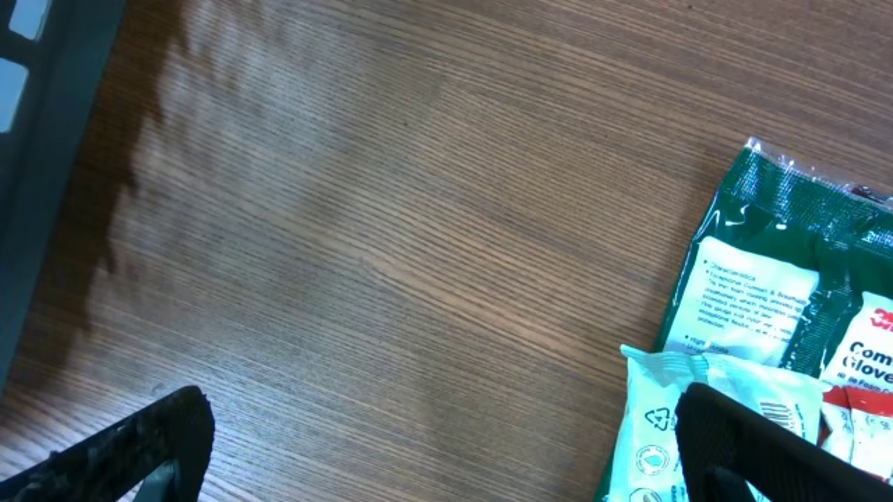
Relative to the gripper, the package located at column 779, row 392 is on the right.
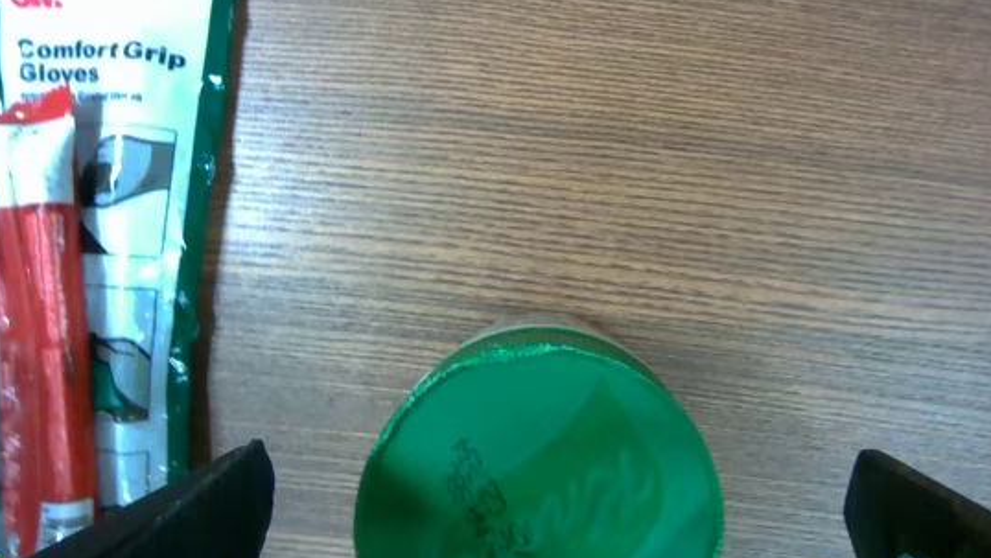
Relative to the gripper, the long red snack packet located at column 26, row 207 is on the left.
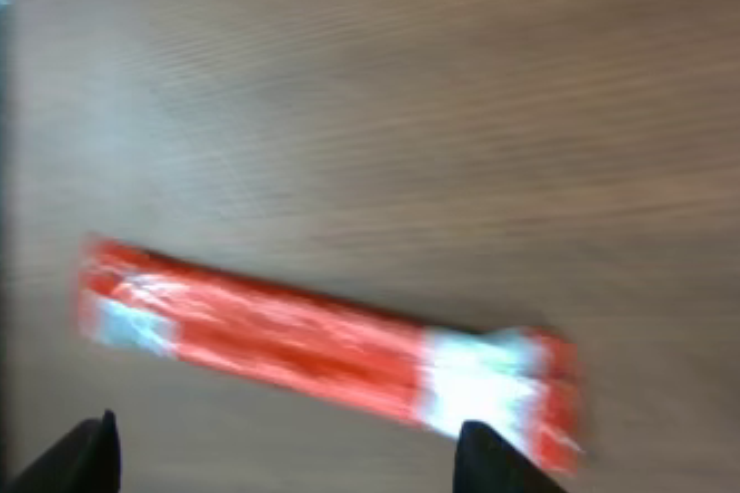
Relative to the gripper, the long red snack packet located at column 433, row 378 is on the right.
